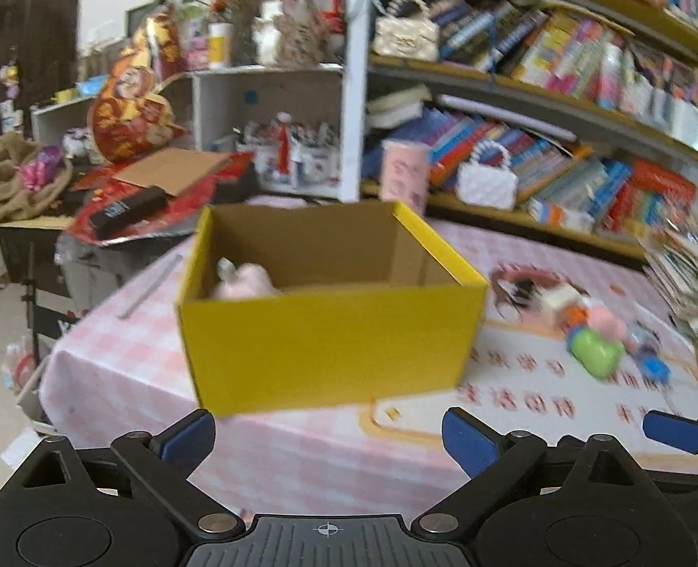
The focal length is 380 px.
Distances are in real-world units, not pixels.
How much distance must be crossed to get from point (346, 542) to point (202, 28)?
123.2cm

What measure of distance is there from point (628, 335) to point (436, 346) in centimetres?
33.1

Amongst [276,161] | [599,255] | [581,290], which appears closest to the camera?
[581,290]

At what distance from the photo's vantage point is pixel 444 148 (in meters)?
0.80

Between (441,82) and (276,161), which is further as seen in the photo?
(276,161)

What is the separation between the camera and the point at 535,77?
2.176 ft

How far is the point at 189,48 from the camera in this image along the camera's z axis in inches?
31.38

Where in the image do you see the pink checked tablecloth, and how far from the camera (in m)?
[308, 458], 0.301 m

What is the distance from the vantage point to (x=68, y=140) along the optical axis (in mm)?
1002

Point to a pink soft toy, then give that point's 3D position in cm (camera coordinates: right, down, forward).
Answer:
[243,285], at (-9.0, 0.1, 31.3)

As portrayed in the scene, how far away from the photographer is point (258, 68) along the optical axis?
0.76 m

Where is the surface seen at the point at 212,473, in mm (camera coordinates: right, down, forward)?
(-150, 206, 356)

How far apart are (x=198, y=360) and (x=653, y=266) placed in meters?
0.91

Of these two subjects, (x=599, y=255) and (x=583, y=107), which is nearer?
(x=583, y=107)

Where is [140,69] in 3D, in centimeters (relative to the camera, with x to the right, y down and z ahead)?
(-50.6, -55.6, 73.1)

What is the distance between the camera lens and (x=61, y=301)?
1.47m

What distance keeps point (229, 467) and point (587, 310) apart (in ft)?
1.54

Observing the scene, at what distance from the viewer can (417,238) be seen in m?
0.42

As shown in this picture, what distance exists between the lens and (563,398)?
34.5 centimetres
